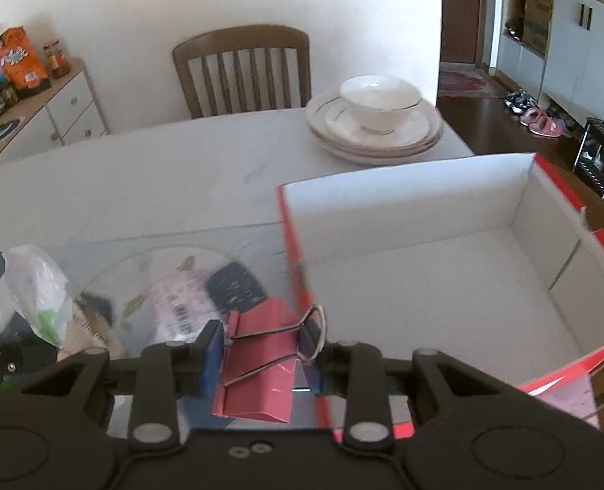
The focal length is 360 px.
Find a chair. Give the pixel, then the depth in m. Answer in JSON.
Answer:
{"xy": [243, 70], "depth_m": 1.145}

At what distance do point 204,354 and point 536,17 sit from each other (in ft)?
9.455

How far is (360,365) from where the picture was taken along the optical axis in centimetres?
8.7

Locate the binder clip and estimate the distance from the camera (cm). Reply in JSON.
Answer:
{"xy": [266, 363], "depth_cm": 12.8}

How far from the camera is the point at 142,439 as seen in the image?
0.052m

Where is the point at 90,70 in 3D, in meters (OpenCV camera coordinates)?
(-0.767, -0.655, 1.081)

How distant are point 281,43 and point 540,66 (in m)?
2.078

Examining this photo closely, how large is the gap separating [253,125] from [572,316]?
551 mm

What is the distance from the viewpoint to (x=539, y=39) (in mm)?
1853

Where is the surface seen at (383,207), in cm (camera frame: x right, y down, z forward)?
(7.9, -3.6, 34.9)

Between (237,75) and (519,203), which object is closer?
(519,203)

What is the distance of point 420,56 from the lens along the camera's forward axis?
1171 millimetres

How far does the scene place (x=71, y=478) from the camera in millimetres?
37

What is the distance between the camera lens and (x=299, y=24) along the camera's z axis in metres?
1.069

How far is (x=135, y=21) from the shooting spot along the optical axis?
38.64 inches

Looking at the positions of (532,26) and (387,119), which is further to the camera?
(532,26)

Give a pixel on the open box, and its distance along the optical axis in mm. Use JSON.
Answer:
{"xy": [442, 260], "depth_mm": 381}

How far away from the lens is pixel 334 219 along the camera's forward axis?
0.349 meters

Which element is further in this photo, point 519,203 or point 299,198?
point 519,203

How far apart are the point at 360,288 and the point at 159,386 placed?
12.12 inches
